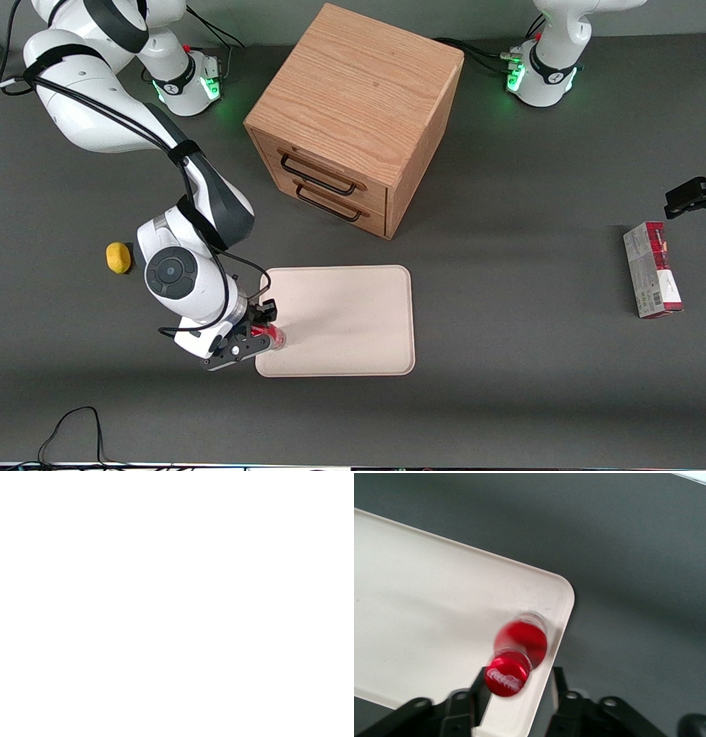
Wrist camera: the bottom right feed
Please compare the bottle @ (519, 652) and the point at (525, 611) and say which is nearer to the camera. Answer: bottle @ (519, 652)
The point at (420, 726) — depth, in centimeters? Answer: 9.7
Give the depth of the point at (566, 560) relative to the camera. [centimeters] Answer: 30.7
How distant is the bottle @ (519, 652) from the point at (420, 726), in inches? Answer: 2.4
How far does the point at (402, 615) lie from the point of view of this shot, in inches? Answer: 12.4
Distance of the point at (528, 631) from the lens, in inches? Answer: 7.4
